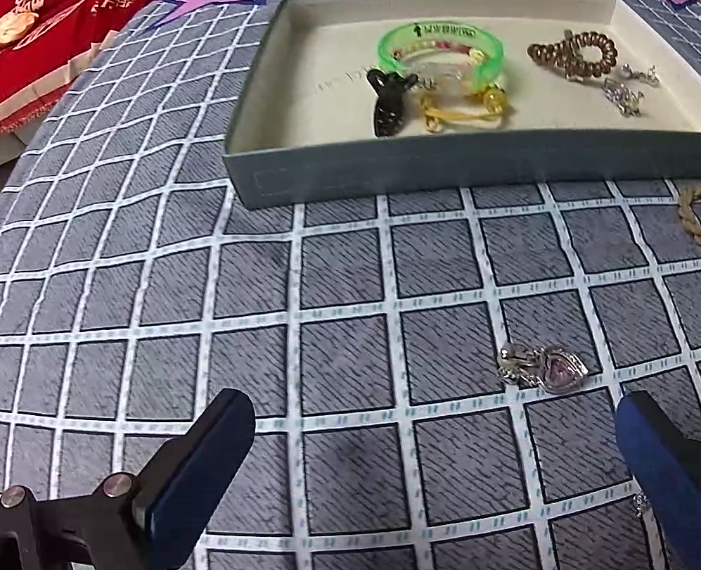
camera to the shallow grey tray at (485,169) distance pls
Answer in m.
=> 0.185 m
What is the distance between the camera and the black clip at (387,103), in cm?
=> 22.1 cm
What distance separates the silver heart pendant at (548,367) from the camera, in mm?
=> 142 mm
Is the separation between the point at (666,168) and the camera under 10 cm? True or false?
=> False
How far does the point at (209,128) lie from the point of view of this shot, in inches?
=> 10.1 in
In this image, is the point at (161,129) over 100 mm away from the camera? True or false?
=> True
